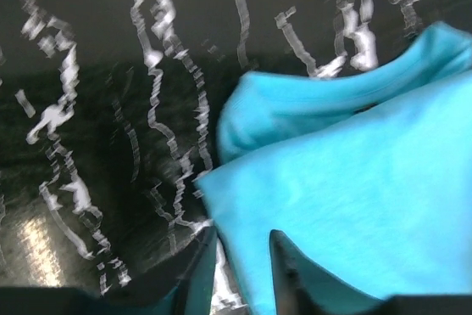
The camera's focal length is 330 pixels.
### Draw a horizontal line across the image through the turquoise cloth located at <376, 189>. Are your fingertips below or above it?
below

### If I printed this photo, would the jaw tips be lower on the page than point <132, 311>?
no

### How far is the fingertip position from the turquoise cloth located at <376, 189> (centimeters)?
10.1

